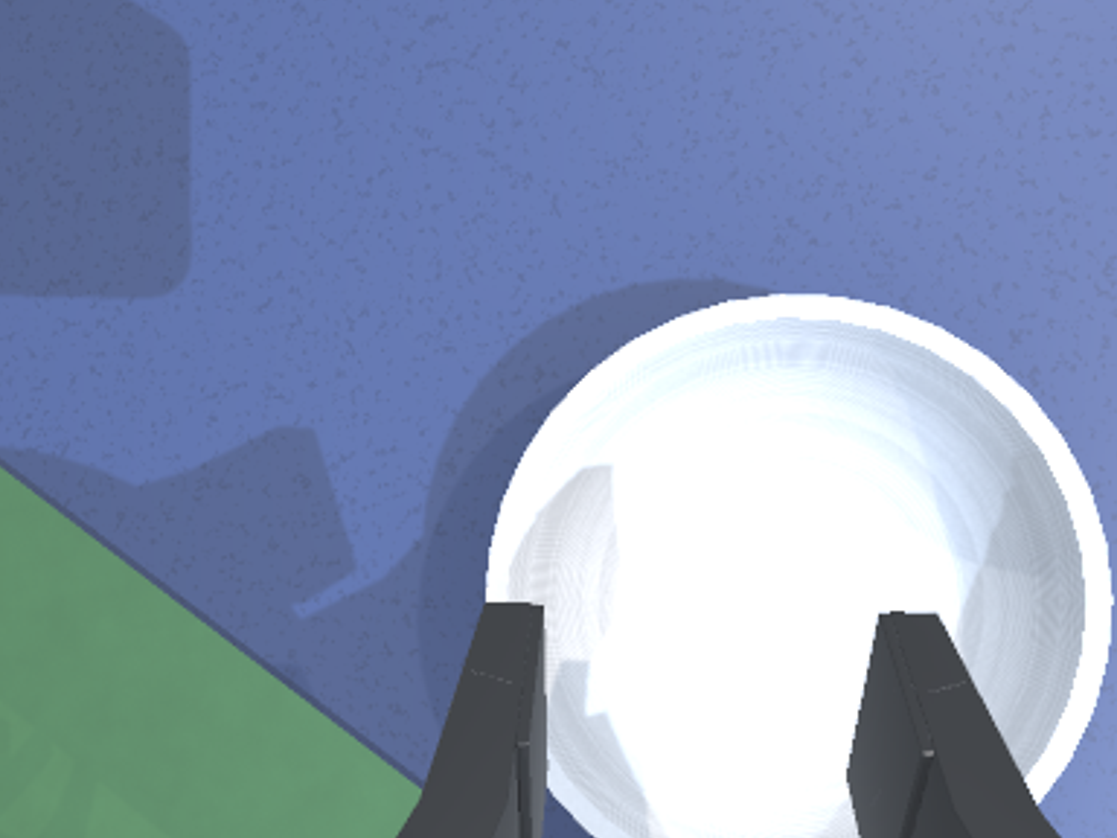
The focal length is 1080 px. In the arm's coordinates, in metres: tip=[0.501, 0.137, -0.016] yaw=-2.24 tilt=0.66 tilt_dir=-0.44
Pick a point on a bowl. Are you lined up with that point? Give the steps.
Bowl: at (772, 577)
Where the gripper would land if it went straight down: (737, 666)
Gap right in the image ≈ 0.005 m
Gap up in the image ≈ 0.013 m
Image right, in the arm's axes = (cos(yaw), sin(yaw)) = (cos(-2.24), sin(-2.24)) = (-0.620, -0.784)
Image up, in the arm's axes = (-sin(yaw), cos(yaw)) = (0.784, -0.620)
Move = gap right · image right + gap up · image up = 0.005 · (-0.620, -0.784) + 0.013 · (0.784, -0.620) = (0.007, -0.012) m
Goal = tip + move = (0.501, 0.137) + (0.007, -0.012) = (0.508, 0.125) m
Length of the move = √(0.007² + (-0.012)²) = 0.014 m
Lined up (within 0.02 m)? 0.014 < 0.02, so yes
